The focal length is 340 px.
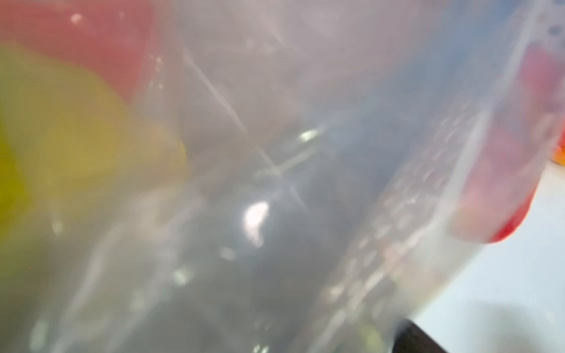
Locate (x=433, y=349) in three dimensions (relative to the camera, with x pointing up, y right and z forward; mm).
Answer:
(-38, 34, 88)

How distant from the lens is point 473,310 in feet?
0.661

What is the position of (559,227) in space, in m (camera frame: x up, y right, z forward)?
(-0.030, 0.182, 0.255)

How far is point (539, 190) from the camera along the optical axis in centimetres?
26.4

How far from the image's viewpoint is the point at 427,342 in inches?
3.54

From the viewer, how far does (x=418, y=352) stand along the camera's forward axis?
9.0cm

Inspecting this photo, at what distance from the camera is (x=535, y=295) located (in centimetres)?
22.3

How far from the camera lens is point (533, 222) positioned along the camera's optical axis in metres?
0.249

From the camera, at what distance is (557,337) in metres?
0.215

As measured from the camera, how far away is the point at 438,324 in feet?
0.623

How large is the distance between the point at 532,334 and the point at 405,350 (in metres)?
0.157

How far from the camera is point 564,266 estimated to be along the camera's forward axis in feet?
0.792

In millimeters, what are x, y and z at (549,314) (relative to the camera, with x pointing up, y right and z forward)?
(-72, 150, 221)
